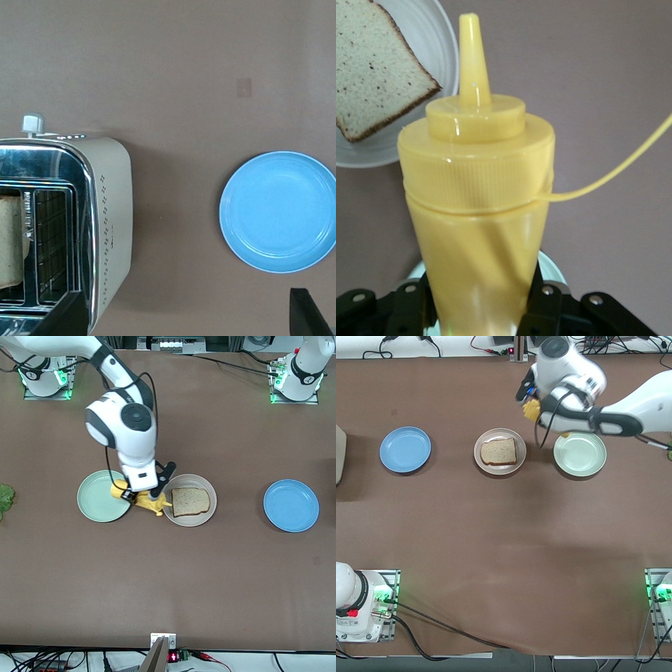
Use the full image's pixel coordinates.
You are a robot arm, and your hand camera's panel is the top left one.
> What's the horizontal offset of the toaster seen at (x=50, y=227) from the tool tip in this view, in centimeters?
The left-right offset of the toaster seen at (x=50, y=227) with respect to the end effector is 18 cm to the left.
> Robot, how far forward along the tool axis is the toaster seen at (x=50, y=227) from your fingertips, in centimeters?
Looking down the gripper's axis, the fingertips are behind the toaster seen at (x=50, y=227) by 24 cm.
